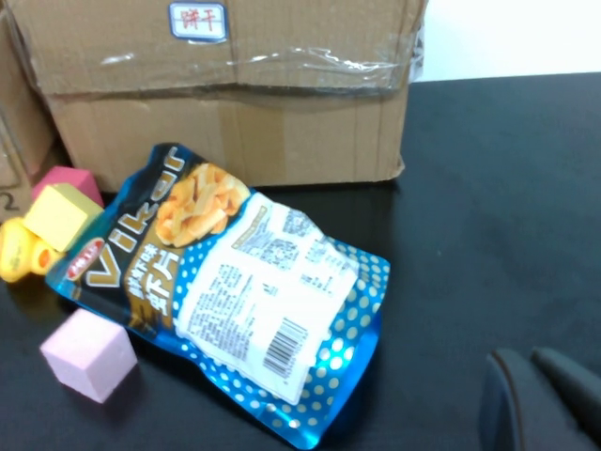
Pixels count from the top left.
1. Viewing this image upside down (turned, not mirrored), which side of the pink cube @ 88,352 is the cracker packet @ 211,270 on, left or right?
left
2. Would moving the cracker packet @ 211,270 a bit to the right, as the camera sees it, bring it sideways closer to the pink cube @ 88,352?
no
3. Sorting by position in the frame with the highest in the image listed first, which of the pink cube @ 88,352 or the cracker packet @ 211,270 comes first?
the cracker packet
